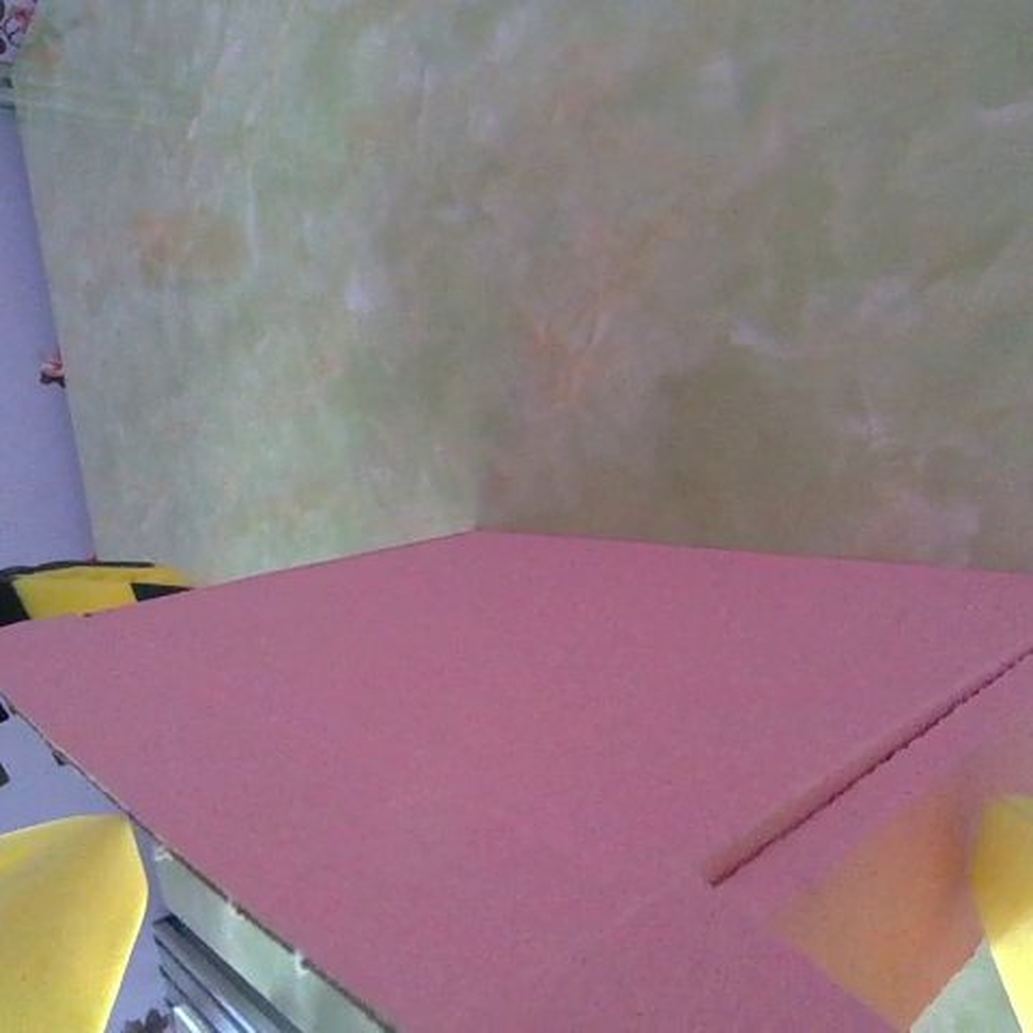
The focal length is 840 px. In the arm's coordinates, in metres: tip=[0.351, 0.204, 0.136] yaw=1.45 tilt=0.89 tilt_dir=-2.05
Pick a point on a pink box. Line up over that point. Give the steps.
Pink box: pixel (521, 775)
Where the gripper would land: (555, 846)
Offset right in the picture ≈ -0.008 m
Offset up in the picture ≈ 0.005 m
Picture right, in the arm's axes = (cos(yaw), sin(yaw)) = (cos(1.45), sin(1.45)) = (0.121, 0.993)
Picture up, in the arm's axes = (-sin(yaw), cos(yaw)) = (-0.993, 0.121)
Move = offset right · picture right + offset up · picture up = -0.008 · (0.121, 0.993) + 0.005 · (-0.993, 0.121) = (-0.006, -0.007) m
Target = tip + move = (0.351, 0.204) + (-0.006, -0.007) = (0.345, 0.197) m
Distance to move = √((-0.006)² + (-0.007)²) = 0.009 m
Lined up already (within 0.02 m)? 0.009 < 0.02, so yes
